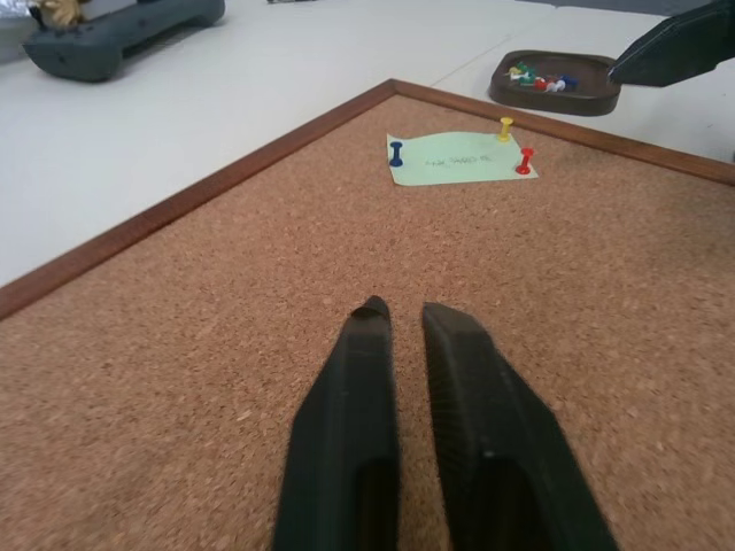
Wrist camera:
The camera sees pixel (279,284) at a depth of 19 cm.
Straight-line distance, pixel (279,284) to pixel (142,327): 5 cm.
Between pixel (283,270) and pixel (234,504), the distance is 9 cm.
